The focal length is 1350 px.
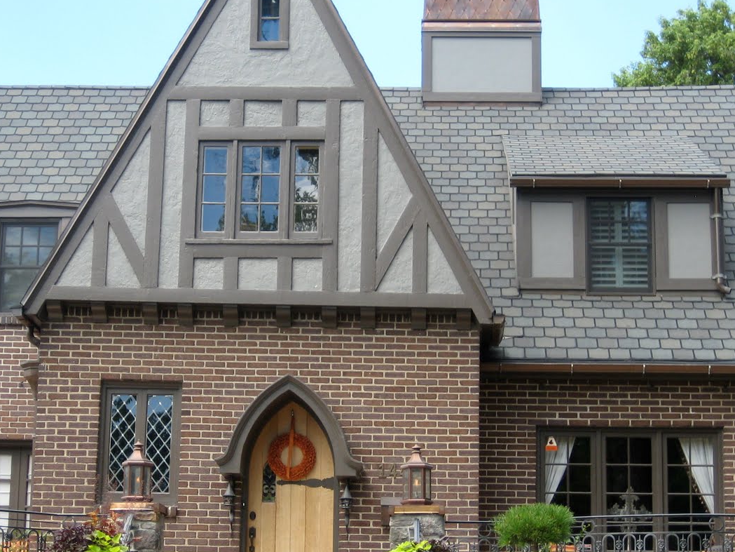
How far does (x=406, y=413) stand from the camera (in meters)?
16.1

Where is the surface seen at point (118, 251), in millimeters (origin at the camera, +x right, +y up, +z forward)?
(-3002, 297, 16187)

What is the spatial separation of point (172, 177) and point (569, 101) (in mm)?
7813

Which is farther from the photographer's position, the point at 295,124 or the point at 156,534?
the point at 295,124

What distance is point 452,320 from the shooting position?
53.3 ft

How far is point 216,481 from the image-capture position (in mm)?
15847

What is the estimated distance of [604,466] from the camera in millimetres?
17259

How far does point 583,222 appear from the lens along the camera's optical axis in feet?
60.3

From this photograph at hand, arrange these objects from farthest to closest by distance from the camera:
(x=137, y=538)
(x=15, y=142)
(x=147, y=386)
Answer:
1. (x=15, y=142)
2. (x=147, y=386)
3. (x=137, y=538)

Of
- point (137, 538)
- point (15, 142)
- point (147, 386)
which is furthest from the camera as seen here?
point (15, 142)

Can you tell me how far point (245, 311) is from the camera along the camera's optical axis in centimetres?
1624

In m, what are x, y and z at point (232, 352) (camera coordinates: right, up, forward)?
(-1.63, -0.92, 16.19)

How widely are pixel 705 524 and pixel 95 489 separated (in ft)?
23.9

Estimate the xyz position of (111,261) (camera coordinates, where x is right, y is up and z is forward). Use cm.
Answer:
(-308, 17, 1613)

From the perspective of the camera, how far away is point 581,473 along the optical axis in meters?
17.3

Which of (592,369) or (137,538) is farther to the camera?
(592,369)

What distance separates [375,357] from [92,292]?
11.4ft

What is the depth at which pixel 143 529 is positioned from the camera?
13761 millimetres

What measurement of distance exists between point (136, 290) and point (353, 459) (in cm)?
327

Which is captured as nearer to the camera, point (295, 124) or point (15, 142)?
point (295, 124)

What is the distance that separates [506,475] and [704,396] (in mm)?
2725

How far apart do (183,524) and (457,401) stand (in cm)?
356

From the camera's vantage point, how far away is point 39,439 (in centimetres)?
1596
